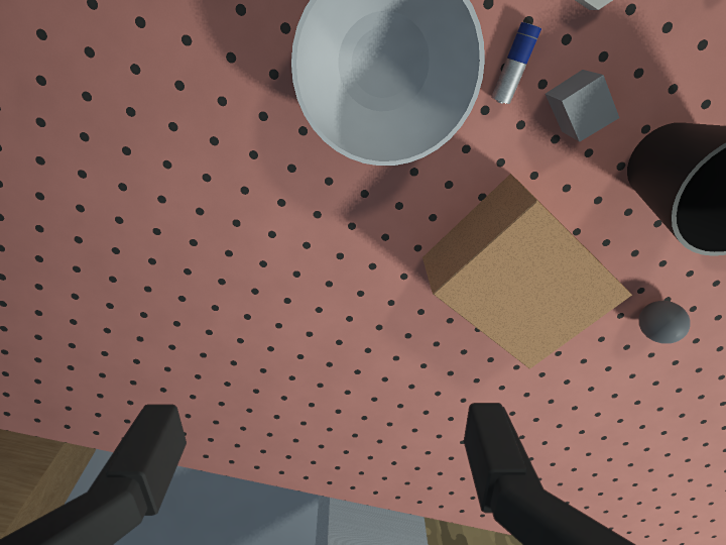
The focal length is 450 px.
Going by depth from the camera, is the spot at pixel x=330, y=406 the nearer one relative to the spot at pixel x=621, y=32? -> Nope
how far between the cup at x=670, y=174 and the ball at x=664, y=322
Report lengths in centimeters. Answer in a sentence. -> It's about 16.1 cm.
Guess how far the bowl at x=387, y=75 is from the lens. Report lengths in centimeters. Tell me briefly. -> Somewhere near 31.7 cm.
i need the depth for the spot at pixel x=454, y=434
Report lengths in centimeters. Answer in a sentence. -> The spot at pixel x=454, y=434 sits about 51.6 cm away.
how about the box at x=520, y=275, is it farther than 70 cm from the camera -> Nope
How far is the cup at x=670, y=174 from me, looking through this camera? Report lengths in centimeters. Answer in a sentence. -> The camera is 29.7 cm from the cup at x=670, y=174.
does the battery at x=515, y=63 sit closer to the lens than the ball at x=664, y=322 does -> Yep
